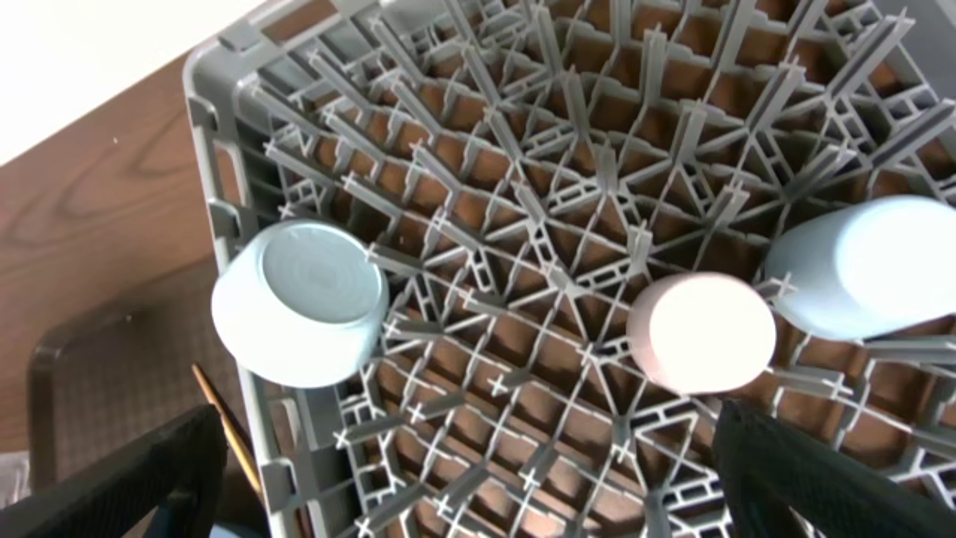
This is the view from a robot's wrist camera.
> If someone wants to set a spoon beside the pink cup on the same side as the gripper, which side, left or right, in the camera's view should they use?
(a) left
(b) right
(a) left
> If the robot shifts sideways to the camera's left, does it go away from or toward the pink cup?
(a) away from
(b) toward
(a) away from
